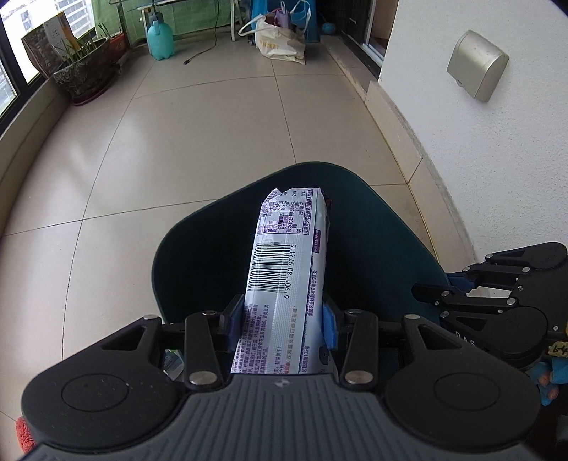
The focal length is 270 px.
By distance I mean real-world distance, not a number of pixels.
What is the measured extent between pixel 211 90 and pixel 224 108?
0.15 metres

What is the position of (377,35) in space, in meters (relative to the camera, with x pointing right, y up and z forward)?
(0.518, 1.079, 1.043)

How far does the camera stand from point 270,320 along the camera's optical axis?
12.3cm

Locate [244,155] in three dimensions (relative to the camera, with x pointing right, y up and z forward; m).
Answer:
(-0.096, 0.212, 0.667)

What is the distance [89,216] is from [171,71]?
0.79m

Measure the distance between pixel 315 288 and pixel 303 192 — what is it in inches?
2.37

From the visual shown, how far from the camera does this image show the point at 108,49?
83.2 cm

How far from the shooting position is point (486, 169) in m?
0.35

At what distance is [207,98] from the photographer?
2.667 feet

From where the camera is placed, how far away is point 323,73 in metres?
0.91

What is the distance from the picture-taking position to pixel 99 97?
89.5 centimetres

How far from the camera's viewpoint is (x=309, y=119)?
2.458 ft

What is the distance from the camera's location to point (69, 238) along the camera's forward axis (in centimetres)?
53.9

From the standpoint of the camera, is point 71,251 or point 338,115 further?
point 338,115

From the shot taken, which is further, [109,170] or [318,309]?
[109,170]

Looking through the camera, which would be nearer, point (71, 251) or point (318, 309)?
point (318, 309)

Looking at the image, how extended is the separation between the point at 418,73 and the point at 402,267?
1.720ft

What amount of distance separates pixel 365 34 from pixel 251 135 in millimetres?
813

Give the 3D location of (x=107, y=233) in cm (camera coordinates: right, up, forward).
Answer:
(-42.6, 0.7, 54.7)

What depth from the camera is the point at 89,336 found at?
0.42 metres

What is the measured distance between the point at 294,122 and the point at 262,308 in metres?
0.72

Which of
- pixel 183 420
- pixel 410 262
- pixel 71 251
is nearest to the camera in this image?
pixel 183 420

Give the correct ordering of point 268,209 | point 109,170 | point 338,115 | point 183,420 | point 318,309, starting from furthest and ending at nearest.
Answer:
1. point 338,115
2. point 109,170
3. point 268,209
4. point 318,309
5. point 183,420
